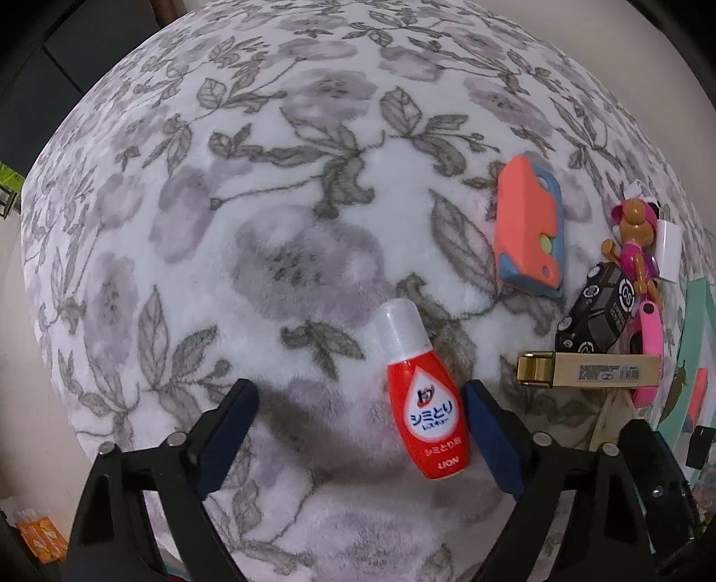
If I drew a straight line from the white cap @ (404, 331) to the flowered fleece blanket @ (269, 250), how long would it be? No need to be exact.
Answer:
7 cm
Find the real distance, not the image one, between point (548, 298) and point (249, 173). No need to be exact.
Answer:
18 cm
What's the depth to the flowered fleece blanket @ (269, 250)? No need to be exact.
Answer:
12 cm
